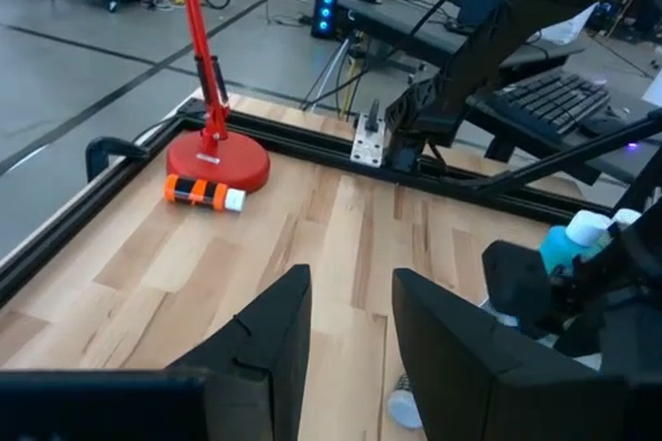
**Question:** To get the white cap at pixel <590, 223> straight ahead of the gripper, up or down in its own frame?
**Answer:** down

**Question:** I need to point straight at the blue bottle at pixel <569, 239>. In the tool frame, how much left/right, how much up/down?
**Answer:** 9.2 in to the right, 4.2 in down

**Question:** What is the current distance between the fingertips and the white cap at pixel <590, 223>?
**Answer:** 14.6 in

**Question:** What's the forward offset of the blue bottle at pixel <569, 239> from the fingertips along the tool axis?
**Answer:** 10.7 in

